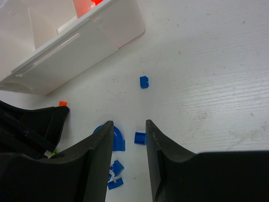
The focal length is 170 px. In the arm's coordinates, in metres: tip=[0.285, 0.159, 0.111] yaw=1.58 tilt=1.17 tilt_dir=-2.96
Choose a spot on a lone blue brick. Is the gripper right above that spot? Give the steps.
Lone blue brick: at (144, 82)
Spot straight below the gripper: (157, 131)
Gap right in the picture ≈ -0.014 m
Gap up in the picture ≈ 0.072 m
Picture right, in the arm's axes = (cos(yaw), sin(yaw)) = (cos(1.58), sin(1.58)) = (-0.009, 1.000)
Picture up, in the arm's axes = (-sin(yaw), cos(yaw)) = (-1.000, -0.009)
Move = gap right · picture right + gap up · picture up = -0.014 · (-0.009, 1.000) + 0.072 · (-1.000, -0.009) = (-0.072, -0.015) m
Target = tip + move = (0.285, 0.159) + (-0.072, -0.015) = (0.213, 0.144) m
Distance to move = √((-0.072)² + (-0.015)²) = 0.074 m
Lined up (within 0.02 m)? 0.074 ≥ 0.02, so no
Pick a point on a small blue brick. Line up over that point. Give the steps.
Small blue brick: at (139, 138)
Spot straight below the gripper: (157, 131)
Gap right in the picture ≈ -0.024 m
Gap up in the picture ≈ -0.008 m
Picture right, in the arm's axes = (cos(yaw), sin(yaw)) = (cos(1.58), sin(1.58)) = (-0.009, 1.000)
Picture up, in the arm's axes = (-sin(yaw), cos(yaw)) = (-1.000, -0.009)
Move = gap right · picture right + gap up · picture up = -0.024 · (-0.009, 1.000) + (-0.008) · (-1.000, -0.009) = (0.008, -0.024) m
Target = tip + move = (0.285, 0.159) + (0.008, -0.024) = (0.293, 0.135) m
Distance to move = √(0.008² + (-0.024)²) = 0.025 m
Already lined up (within 0.02 m)? 0.025 ≥ 0.02, so no
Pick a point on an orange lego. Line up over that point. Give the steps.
Orange lego: at (63, 103)
Spot straight below the gripper: (157, 131)
Gap right in the picture ≈ -0.171 m
Gap up in the picture ≈ 0.059 m
Picture right, in the arm's axes = (cos(yaw), sin(yaw)) = (cos(1.58), sin(1.58)) = (-0.009, 1.000)
Picture up, in the arm's axes = (-sin(yaw), cos(yaw)) = (-1.000, -0.009)
Move = gap right · picture right + gap up · picture up = -0.171 · (-0.009, 1.000) + 0.059 · (-1.000, -0.009) = (-0.057, -0.172) m
Target = tip + move = (0.285, 0.159) + (-0.057, -0.172) = (0.228, -0.013) m
Distance to move = √((-0.057)² + (-0.172)²) = 0.181 m
Already lined up (within 0.02 m)? 0.181 ≥ 0.02, so no
